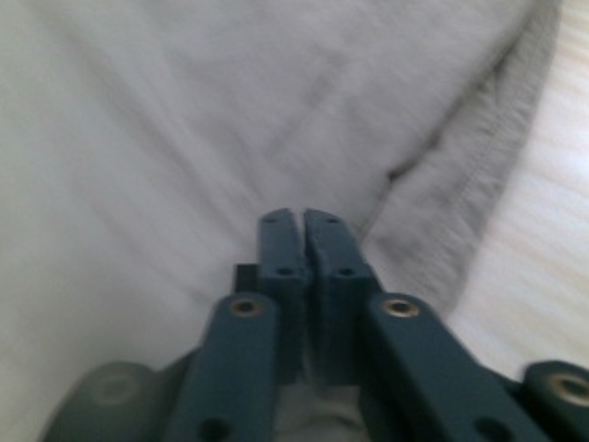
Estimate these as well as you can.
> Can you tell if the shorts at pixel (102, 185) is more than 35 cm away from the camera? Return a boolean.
false
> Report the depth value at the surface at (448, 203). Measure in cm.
10.7 cm
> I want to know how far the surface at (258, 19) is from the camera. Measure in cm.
16.7 cm
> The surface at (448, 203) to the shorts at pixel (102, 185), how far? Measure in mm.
116 mm
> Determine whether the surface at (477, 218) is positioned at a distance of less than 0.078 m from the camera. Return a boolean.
false
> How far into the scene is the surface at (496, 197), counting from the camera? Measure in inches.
4.5 in
